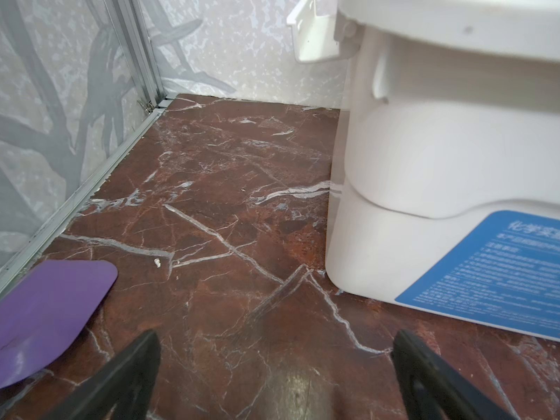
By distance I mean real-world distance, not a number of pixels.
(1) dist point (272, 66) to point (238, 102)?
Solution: around 80 millimeters
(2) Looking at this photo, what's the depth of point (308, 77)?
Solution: around 393 millimeters
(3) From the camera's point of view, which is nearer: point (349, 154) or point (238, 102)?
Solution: point (349, 154)
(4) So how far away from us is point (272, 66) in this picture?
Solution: around 387 millimeters
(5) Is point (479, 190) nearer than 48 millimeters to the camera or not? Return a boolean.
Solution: false
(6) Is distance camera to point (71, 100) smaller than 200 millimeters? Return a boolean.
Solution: false
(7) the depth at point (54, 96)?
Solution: around 271 millimeters
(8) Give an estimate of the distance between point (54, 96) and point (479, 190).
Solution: around 402 millimeters
